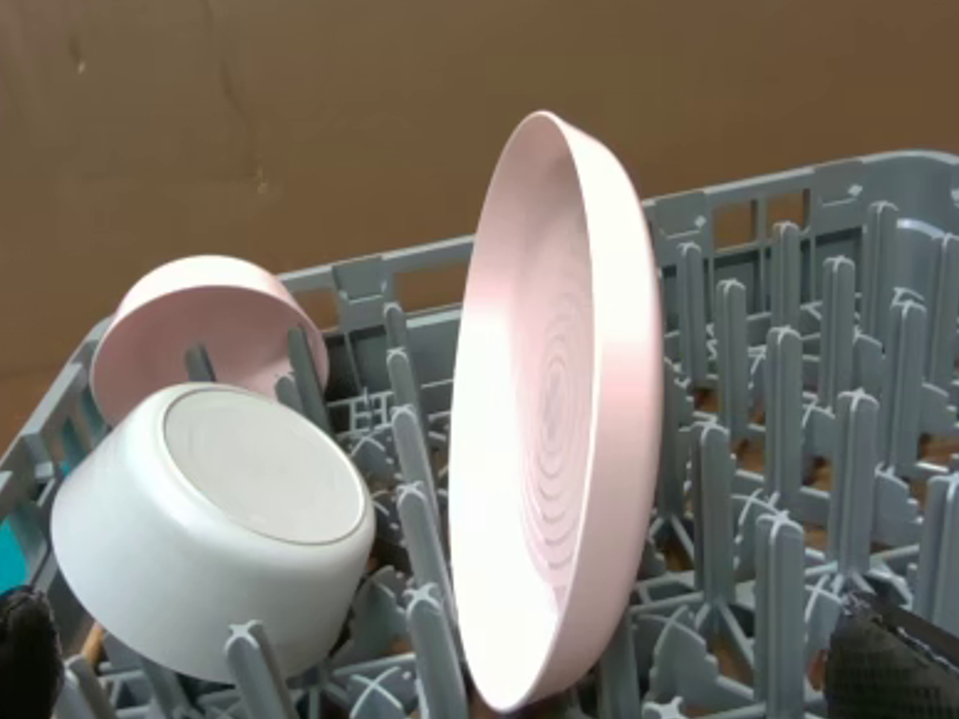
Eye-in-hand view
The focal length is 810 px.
**What is the separation between the fingertips and the white bowl at (211,519) in centimetres? Answer in JSON.**
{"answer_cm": 17.8}

**Given the gripper's current pointing direction, how far ahead of the fingertips is the tray at (923,330) in centimetres? Answer in JSON.**
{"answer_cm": 28.2}

**Where's the tray at (923,330) relative to the claw, left or right? Answer in JSON.**
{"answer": "right"}

